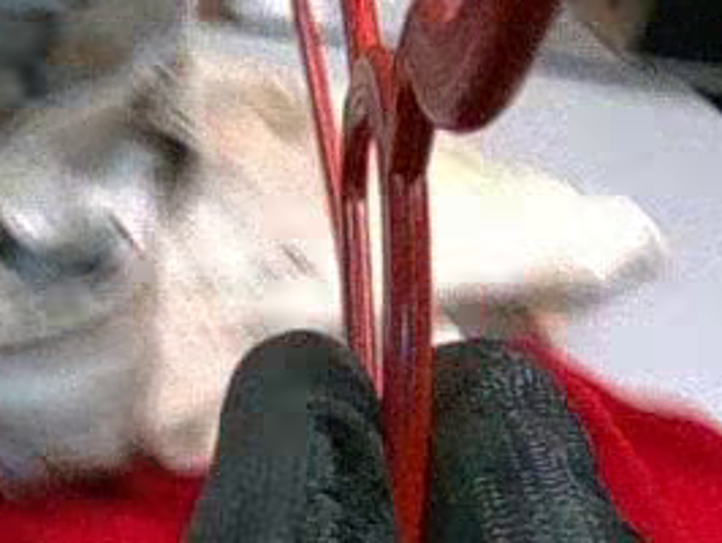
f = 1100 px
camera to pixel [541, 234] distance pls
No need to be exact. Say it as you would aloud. Twenty inches.
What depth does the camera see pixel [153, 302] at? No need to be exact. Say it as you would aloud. Eleven inches.
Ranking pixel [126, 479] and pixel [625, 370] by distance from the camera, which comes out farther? Pixel [625, 370].
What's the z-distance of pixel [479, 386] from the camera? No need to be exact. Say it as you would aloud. Three inches.
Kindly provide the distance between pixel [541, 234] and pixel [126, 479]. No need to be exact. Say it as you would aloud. Eleven inches.
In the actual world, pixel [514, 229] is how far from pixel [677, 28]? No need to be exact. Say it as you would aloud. Twenty-one inches.
